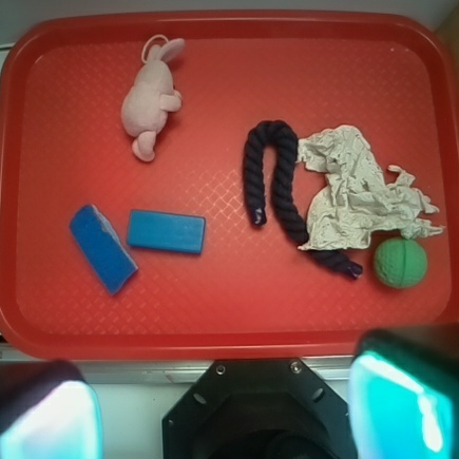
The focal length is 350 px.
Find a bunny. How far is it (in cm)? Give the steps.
Location: (149, 98)
Endpoints: (131, 88), (180, 106)
Apparent size = sqrt((180 - 131)^2 + (106 - 88)^2) = 52 px
Physical size ≈ 4.3 cm
Distance = focal length * physical size / apparent size = 350 * 4.3 / 52 = 28.9 cm
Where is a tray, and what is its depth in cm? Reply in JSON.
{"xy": [223, 302], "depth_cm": 28.9}
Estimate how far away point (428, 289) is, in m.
0.295
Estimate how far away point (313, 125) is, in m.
0.306
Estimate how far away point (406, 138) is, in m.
0.307
